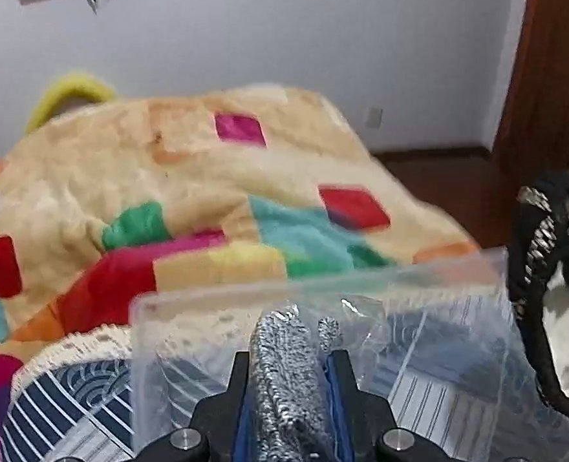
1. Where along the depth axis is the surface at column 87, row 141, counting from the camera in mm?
596 mm
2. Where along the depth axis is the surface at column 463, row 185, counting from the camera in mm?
1870 mm
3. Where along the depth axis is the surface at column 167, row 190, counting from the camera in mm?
535 mm
